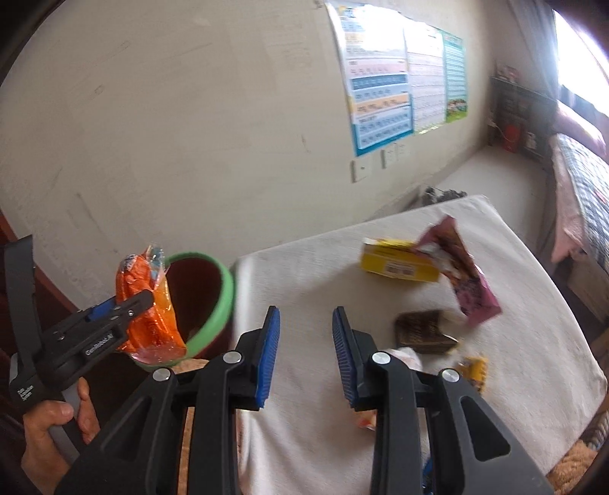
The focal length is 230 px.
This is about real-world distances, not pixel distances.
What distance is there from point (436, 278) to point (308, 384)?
22.1 centimetres

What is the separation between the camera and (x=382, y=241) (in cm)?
31.0

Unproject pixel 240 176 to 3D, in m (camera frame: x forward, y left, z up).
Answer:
(0.573, 0.170, 0.209)

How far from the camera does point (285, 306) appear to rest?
34.3cm

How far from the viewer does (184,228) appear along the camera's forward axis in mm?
549

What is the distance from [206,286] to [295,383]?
29.8cm

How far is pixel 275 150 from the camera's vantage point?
23.20 inches

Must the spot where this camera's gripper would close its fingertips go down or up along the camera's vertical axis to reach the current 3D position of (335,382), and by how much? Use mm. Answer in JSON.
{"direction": "down", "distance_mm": 115}

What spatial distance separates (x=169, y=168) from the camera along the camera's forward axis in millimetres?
449

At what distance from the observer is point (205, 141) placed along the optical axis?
467mm

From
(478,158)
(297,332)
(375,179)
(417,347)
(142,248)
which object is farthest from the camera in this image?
(478,158)

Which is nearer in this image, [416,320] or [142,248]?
[416,320]

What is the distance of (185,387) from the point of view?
6.6 centimetres

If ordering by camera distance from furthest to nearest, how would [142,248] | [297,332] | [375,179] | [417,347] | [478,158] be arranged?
[478,158], [375,179], [142,248], [297,332], [417,347]

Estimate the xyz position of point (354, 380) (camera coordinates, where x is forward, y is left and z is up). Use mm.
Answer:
(70, -17, -42)

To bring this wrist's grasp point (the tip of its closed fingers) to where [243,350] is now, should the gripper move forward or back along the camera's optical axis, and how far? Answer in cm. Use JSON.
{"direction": "back", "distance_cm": 4.4}

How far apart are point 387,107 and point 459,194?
63.8 centimetres

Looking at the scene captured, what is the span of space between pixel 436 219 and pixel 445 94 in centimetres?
107.6

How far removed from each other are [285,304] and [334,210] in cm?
57.3

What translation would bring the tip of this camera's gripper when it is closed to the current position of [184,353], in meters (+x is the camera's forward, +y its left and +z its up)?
(0.087, 0.133, -0.069)

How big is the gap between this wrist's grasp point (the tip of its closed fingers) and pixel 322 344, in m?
0.180

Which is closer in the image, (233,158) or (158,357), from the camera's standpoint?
(158,357)

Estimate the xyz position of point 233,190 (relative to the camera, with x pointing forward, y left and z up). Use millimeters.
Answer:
(582, 190, 175)

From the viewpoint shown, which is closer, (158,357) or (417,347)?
(158,357)

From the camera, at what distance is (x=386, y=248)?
308 mm

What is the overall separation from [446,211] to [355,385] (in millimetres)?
460

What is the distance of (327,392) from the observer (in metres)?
0.244
